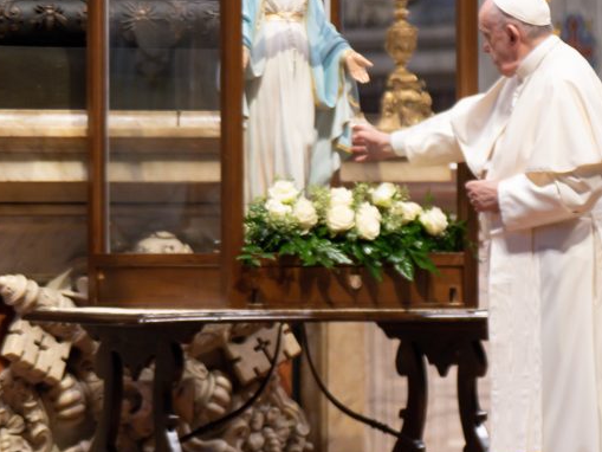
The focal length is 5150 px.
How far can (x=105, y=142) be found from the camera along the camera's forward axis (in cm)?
1337

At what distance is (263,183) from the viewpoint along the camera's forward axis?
43.1 ft

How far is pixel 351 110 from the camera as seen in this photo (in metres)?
13.8

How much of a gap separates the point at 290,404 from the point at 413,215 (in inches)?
47.8

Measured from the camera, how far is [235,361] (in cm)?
1415

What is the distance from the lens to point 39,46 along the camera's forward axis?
545 inches

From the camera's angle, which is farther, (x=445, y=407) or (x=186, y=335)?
(x=445, y=407)

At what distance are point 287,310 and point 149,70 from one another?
0.79m

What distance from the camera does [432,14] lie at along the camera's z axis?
48.3 feet

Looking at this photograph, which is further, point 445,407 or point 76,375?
point 445,407

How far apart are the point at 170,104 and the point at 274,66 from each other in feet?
1.29

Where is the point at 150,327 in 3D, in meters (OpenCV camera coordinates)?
(-0.37, 0.25, 12.60)

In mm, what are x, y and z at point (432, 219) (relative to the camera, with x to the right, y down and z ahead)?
(341, -17, 13359)

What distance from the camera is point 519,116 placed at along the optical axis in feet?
44.0

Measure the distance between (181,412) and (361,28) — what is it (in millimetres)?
1281

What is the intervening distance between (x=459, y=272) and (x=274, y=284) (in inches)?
26.0

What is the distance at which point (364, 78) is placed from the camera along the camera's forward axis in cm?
1360

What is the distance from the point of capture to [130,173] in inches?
521

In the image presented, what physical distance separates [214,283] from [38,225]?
3.02ft

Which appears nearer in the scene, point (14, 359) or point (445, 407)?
point (14, 359)

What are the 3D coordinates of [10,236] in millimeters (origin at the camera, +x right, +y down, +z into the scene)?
(-768, 27, 13607)
